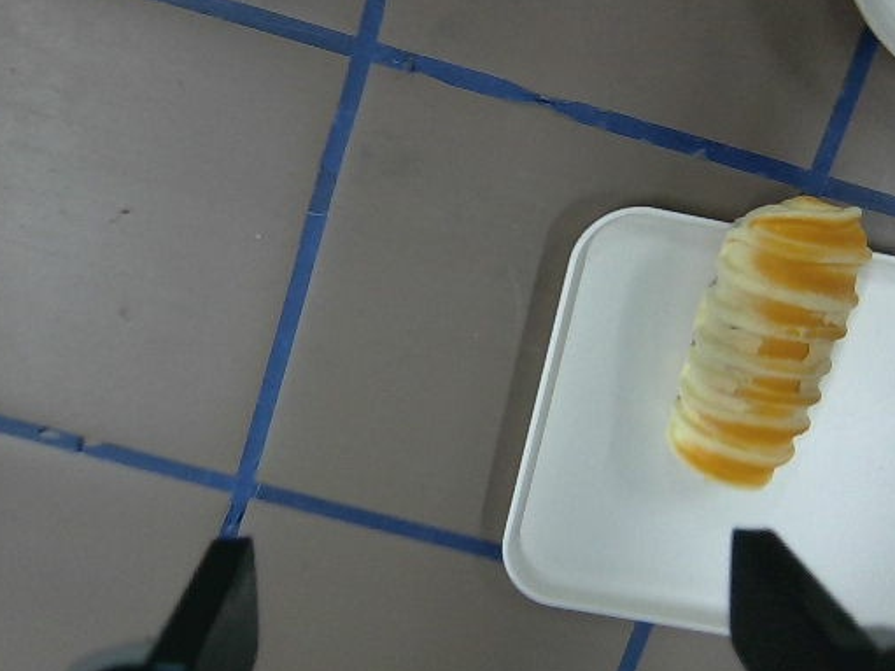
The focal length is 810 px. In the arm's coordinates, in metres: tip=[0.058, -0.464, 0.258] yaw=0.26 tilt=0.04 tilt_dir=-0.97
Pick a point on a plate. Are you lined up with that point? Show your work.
Plate: at (617, 531)
Where the gripper would land: (444, 294)
Offset right in the picture ≈ 0.093 m
Offset up in the picture ≈ -0.137 m
Picture right, in the arm's axes = (cos(yaw), sin(yaw)) = (cos(0.26), sin(0.26)) = (0.966, 0.257)
Picture up, in the arm's axes = (-sin(yaw), cos(yaw)) = (-0.257, 0.966)
Move = offset right × picture right + offset up × picture up = 0.093 × (0.966, 0.257) + (-0.137) × (-0.257, 0.966) = (0.125, -0.108) m
New position = tip + move = (0.058, -0.464) + (0.125, -0.108) = (0.183, -0.572) m
Distance to move = √(0.125² + (-0.108)²) = 0.165 m
Lined up (within 0.02 m)? 0.165 ≥ 0.02, so no
